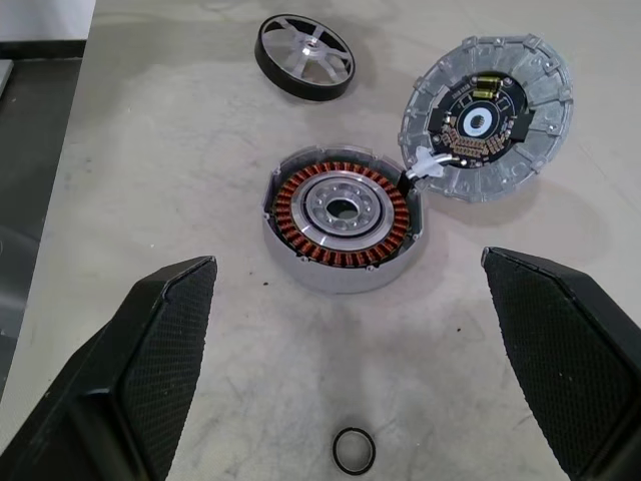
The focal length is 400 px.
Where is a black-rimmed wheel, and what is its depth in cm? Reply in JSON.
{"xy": [303, 57], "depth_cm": 31.5}
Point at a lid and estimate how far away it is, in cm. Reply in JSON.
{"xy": [493, 104], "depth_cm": 20.9}
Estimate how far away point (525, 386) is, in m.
0.083
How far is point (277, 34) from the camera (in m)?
0.326
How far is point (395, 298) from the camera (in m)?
0.218
